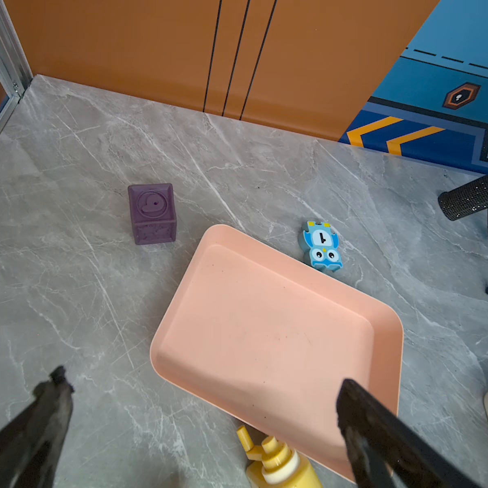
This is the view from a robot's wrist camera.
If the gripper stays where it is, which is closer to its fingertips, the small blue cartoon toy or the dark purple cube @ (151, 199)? dark purple cube
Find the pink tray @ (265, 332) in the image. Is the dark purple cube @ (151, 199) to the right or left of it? left
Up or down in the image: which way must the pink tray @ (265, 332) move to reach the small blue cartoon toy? up
